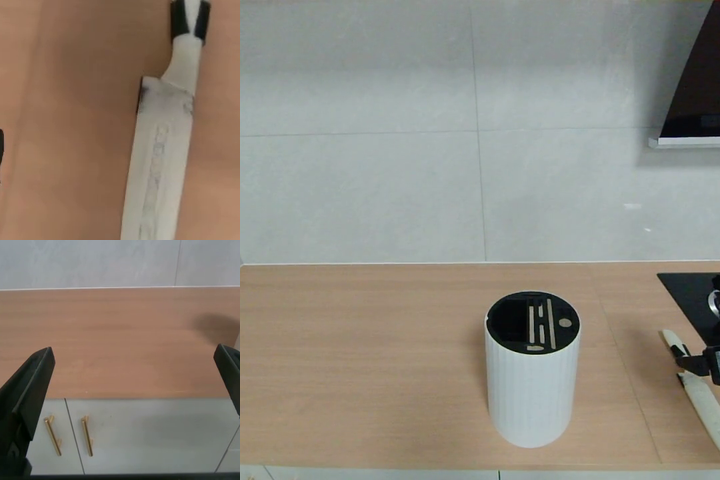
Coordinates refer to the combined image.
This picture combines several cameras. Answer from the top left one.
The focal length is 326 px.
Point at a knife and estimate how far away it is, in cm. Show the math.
Position in the image: (166, 152)
Opposite edges: (137, 120), (191, 128)
Apparent size = sqrt((191 - 137)^2 + (128 - 120)^2) = 55 px
Actual size: about 5.0 cm
Distance from the camera = focal length * actual size / apparent size = 326 * 5.0 / 55 = 29.6 cm
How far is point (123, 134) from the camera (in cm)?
29.8
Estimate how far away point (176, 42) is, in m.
0.294
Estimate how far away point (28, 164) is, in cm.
29.5
